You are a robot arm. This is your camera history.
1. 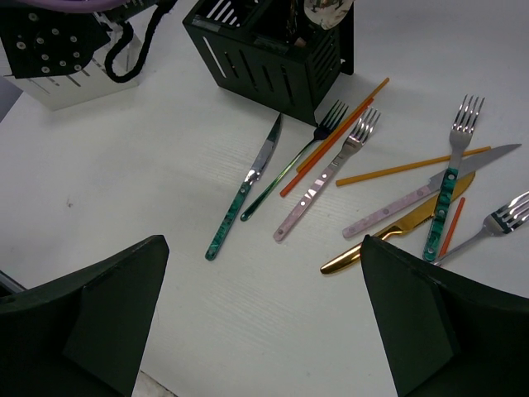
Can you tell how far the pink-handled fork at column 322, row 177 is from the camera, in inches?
16.5 in
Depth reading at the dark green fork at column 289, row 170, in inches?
17.4 in
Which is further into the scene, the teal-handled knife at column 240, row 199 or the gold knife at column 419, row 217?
the teal-handled knife
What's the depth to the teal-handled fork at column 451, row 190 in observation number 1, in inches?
14.5 in
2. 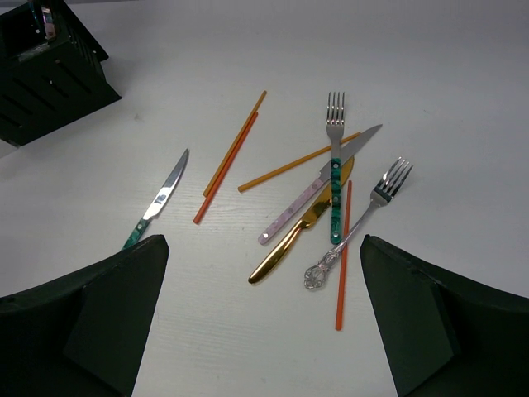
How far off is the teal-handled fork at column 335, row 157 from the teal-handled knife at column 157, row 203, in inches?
10.0 in
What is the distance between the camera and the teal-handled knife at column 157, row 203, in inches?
18.2 in
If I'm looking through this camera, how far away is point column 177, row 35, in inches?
22.3 in
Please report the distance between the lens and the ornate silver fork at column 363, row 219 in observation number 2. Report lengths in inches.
16.0 in
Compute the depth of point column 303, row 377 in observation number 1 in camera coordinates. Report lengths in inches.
13.7 in
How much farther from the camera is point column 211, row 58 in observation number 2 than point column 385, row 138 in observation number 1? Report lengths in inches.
4.4 in
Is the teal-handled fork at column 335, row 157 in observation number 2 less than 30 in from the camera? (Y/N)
Y
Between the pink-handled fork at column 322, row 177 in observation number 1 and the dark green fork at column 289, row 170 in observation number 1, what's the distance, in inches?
1.9 in
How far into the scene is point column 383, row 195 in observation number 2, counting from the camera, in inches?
16.2 in
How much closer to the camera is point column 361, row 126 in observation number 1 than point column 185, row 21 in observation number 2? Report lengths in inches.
5.4 in
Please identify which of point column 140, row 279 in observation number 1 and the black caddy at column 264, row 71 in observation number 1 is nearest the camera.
point column 140, row 279 in observation number 1
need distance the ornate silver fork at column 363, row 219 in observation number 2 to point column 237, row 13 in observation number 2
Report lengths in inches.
16.3 in
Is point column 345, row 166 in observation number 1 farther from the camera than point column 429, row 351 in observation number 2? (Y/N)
Y
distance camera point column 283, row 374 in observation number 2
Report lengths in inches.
14.5 in
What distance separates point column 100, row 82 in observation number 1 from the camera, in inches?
22.1 in
